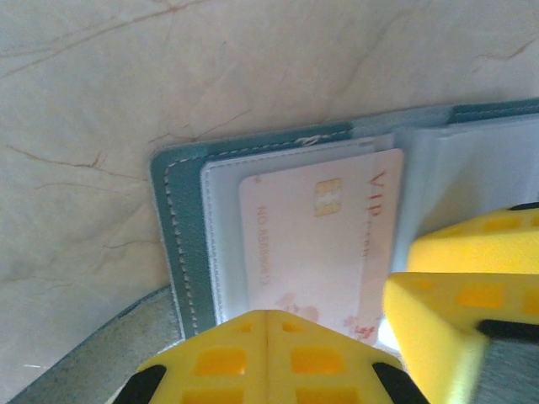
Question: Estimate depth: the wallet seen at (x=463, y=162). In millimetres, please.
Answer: 112

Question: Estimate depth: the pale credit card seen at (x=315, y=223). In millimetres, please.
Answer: 99

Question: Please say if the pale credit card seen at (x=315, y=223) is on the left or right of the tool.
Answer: right

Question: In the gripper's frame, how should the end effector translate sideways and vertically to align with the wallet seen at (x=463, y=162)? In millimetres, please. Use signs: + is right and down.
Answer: [67, -36]

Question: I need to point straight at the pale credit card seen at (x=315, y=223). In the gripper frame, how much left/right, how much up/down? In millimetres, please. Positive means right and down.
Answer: [14, -23]

